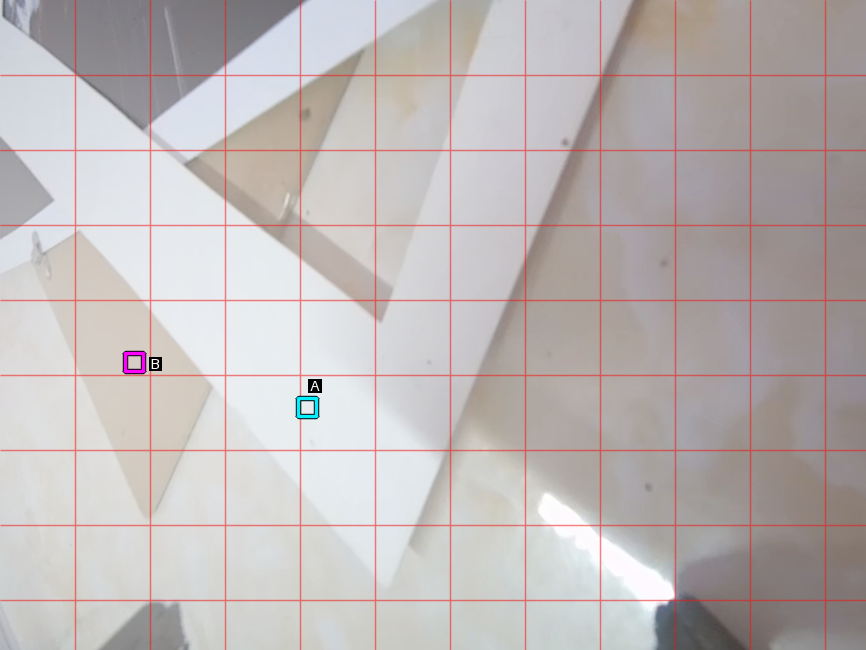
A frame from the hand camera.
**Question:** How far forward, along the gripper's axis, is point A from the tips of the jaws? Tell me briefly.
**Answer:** Around 65mm forward.

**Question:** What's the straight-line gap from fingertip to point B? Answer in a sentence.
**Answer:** It measures 163mm.

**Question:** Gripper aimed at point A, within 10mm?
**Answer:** No.

